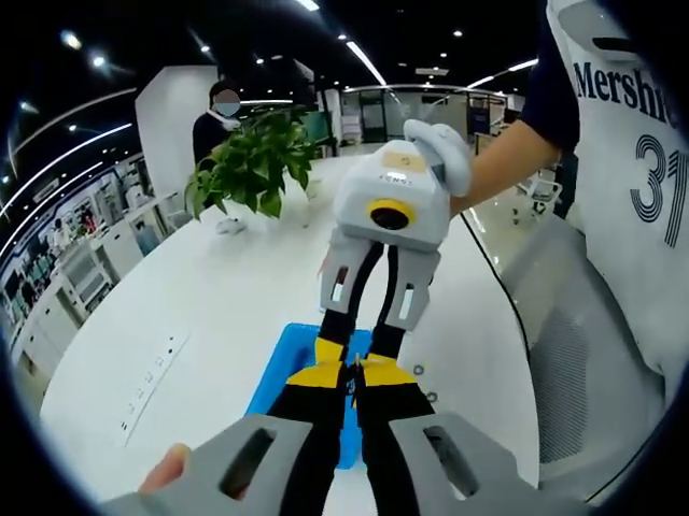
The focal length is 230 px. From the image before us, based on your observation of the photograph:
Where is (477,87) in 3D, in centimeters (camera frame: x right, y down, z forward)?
(348.9, -467.7, 409.4)

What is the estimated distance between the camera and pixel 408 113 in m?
5.254

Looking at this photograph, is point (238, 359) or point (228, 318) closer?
point (238, 359)

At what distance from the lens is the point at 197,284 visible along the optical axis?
0.478 meters

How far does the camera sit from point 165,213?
2.213 metres

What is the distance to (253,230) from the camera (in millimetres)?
689

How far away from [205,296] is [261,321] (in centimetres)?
18.9

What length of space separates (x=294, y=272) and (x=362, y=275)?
33.1cm

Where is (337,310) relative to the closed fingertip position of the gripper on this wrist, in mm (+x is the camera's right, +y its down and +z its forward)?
(-12, -22, 46)

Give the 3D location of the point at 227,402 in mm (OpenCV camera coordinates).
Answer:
(-169, 200, 238)

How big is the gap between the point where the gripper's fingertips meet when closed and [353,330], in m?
0.048

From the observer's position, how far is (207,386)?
25.6cm

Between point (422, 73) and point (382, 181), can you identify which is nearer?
point (382, 181)

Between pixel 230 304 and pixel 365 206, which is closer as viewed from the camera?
pixel 365 206

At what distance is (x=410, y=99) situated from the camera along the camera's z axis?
197.11 inches

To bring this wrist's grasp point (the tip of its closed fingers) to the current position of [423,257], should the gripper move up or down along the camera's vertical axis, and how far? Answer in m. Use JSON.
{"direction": "up", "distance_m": 0.060}

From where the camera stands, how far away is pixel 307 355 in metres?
0.302

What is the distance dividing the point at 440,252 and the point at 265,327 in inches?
15.42

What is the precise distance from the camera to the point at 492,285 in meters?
0.369

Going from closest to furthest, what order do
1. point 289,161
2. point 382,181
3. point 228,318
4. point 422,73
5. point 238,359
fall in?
point 382,181, point 238,359, point 228,318, point 289,161, point 422,73

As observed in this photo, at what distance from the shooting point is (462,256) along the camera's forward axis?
0.456m

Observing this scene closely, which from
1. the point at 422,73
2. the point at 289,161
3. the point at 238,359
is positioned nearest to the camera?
the point at 238,359

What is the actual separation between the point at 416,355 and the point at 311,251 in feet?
1.147

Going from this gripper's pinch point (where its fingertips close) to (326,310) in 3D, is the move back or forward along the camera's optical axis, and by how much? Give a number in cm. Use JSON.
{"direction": "forward", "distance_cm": 5.0}

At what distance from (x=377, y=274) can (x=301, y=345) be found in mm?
206

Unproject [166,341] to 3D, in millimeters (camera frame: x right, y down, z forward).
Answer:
(-367, 165, 325)

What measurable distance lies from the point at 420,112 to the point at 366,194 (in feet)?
22.134
